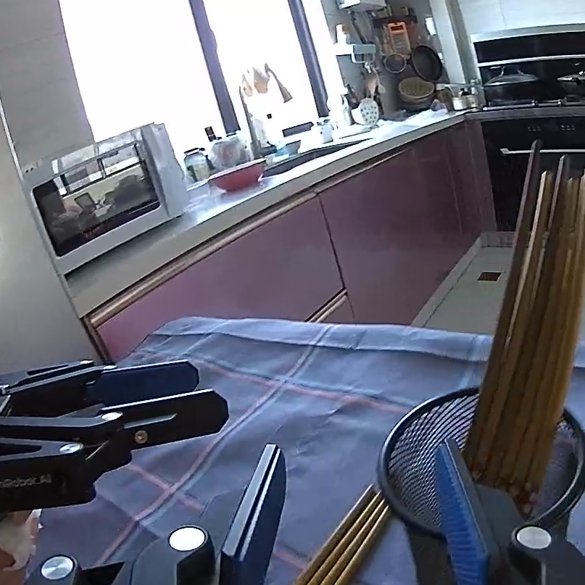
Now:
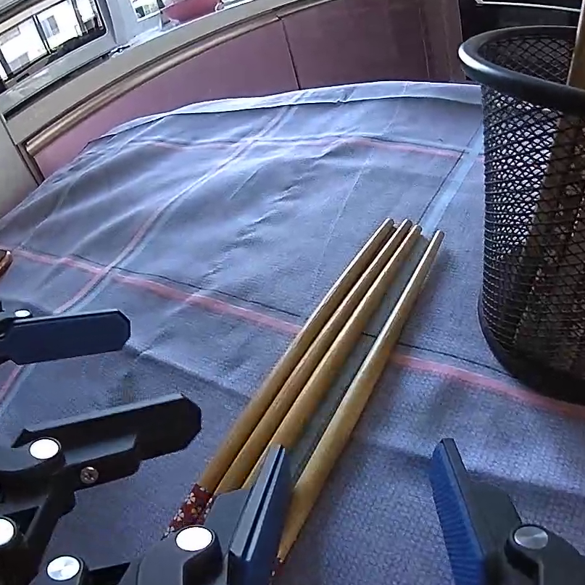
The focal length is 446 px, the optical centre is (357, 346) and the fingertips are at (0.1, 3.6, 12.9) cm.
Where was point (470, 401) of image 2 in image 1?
out of view
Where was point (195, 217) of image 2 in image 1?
[238, 456]
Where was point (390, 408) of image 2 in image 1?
out of view
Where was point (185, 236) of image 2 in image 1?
[232, 473]
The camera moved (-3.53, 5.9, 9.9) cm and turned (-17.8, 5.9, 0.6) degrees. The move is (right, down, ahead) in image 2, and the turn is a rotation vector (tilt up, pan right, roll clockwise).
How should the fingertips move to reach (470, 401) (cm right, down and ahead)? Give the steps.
Match in image 1: out of view, so can't triangulate
Depth ≈ 13.5 cm
Right of the camera = (x − centre x) × depth / focal length = (470 − 357) × 13.5 / 446 = 3.4 cm
Down from the camera = (y − centre y) × depth / focal length = (401 − 346) × 13.5 / 446 = 1.7 cm
Offset = (right, down, depth) − fingertips = (3.4, 1.7, 13.5) − (0.1, 3.6, 12.9) = (3.3, -1.9, 0.6) cm
Between the fingers? maybe
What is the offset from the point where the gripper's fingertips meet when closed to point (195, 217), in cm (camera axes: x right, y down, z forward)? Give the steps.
Match in image 1: (238, 456)
Lens distortion: too large to triangulate
Depth ≈ 23.9 cm
Right of the camera ≈ -9.4 cm
Down from the camera ≈ -7.5 cm
Offset = (right, down, depth) − fingertips = (-9.4, -7.5, 23.9) − (0.1, 3.6, 12.9) = (-9.5, -11.1, 11.0) cm
Between the fingers? no
